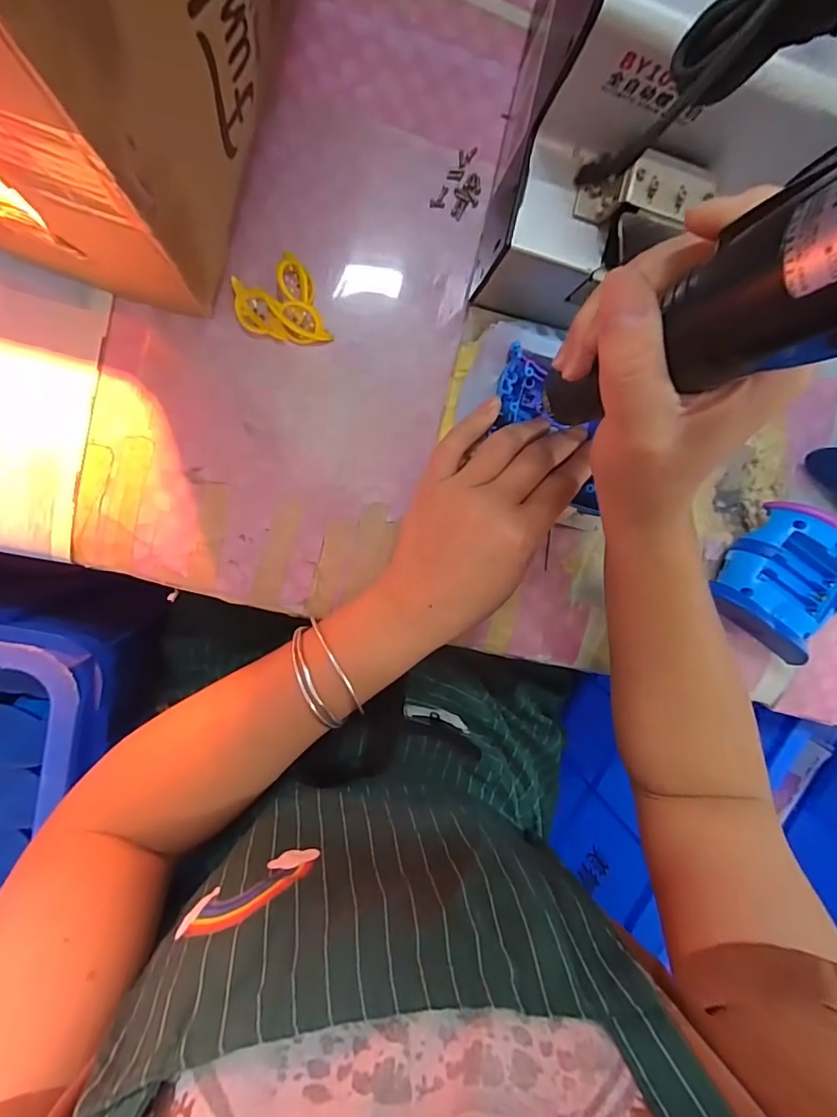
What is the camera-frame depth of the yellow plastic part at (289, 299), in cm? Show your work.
Edge pixels: (285, 252), (316, 345)
Physical span across the view ≈ 5.8 cm
Span in pixels = √((316 - 285)² + (345 - 252)²) = 98 px
Focal length ≈ 520 px
Depth = focal length × physical span / span in pixels = 520 × 5.8 / 98 = 30.8 cm
